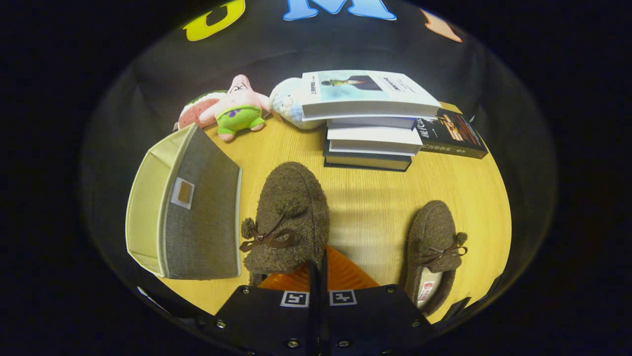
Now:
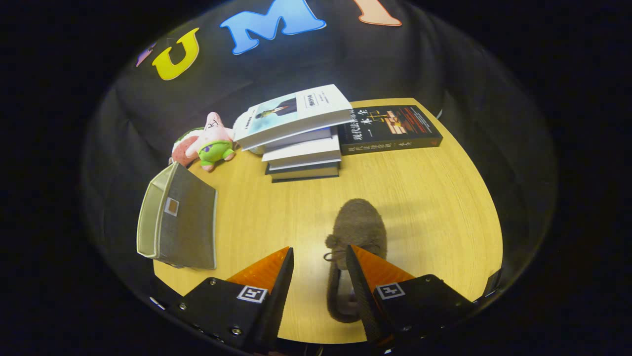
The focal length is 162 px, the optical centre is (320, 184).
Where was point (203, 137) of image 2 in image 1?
[227, 100]
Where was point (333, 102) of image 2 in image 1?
[419, 94]
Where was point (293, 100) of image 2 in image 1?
[366, 77]
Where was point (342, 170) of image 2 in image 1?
[409, 166]
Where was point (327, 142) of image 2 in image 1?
[406, 133]
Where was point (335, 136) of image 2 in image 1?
[414, 129]
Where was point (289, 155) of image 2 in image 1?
[361, 138]
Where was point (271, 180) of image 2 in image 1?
[323, 163]
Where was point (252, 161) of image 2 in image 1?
[291, 137]
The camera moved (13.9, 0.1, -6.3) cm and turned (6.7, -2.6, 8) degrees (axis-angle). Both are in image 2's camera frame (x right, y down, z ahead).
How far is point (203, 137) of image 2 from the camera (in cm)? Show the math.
Match in image 1: (227, 100)
Lens distortion: too large to triangulate
Estimated depth ≈ 42.6 cm
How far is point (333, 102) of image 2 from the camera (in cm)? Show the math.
Match in image 1: (419, 94)
Lens distortion: too large to triangulate
Estimated depth ≈ 28.8 cm
